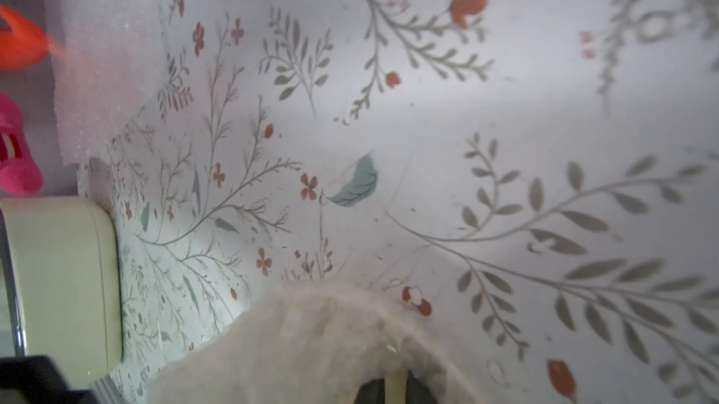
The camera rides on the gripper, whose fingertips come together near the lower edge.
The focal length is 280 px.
For alignment with the cream tub @ (65, 279), the direction of travel is left.
The axial distance from the jaws to the cream tub @ (65, 279) is 6.4 in.
